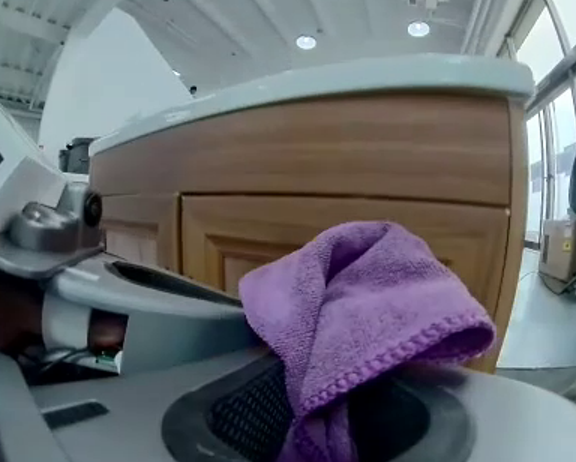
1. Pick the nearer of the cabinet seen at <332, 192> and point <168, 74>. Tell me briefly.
Should be the cabinet seen at <332, 192>.
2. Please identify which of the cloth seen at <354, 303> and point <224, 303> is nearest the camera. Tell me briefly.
Going with the cloth seen at <354, 303>.
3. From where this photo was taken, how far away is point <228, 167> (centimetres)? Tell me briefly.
Roughly 19.2 cm from the viewpoint.
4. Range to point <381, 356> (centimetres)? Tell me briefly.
5.9 cm, roughly.
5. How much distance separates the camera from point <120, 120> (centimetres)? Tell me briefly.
Roughly 291.0 cm from the viewpoint.
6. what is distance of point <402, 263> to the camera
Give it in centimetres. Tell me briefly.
The camera is 9.1 cm from point <402, 263>.
